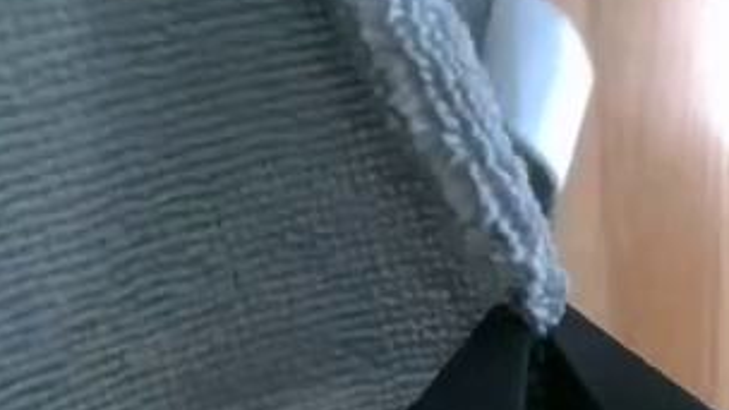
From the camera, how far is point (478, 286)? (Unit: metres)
0.114 m.
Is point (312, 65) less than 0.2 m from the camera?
Yes.
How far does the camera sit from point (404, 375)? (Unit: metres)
0.120 m.
